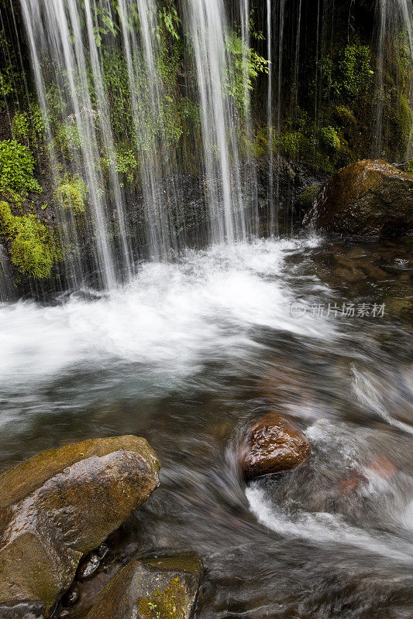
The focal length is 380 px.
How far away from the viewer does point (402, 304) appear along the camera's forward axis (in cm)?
631

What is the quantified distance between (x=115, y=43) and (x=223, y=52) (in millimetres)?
2933

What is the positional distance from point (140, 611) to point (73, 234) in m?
6.71

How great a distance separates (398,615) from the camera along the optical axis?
6.72 ft

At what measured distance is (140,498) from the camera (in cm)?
245

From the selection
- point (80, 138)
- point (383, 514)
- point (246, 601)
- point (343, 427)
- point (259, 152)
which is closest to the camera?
point (246, 601)

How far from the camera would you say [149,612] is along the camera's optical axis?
6.02ft

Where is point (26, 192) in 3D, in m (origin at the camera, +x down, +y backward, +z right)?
(-2.12, -6.87, -3.25)

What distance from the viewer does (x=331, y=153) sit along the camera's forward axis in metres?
11.4

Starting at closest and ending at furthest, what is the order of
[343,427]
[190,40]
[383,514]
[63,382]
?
[383,514] → [343,427] → [63,382] → [190,40]

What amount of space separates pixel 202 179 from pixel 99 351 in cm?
597

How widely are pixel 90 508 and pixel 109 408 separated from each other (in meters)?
1.81

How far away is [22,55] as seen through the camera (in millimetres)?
6512

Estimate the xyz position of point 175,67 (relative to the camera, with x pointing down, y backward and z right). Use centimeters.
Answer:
(-538, -845, -69)

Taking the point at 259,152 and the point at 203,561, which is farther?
the point at 259,152

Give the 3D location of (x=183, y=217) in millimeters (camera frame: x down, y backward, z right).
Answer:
(-2372, -9742, -596)

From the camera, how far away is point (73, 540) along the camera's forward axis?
2.23 metres

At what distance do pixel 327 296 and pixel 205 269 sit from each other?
2755 millimetres

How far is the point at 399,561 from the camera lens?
8.30 feet

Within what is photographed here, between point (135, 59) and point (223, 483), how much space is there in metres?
8.05

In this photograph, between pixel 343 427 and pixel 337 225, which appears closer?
pixel 343 427

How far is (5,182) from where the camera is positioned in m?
6.63

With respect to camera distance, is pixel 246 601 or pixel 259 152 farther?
pixel 259 152
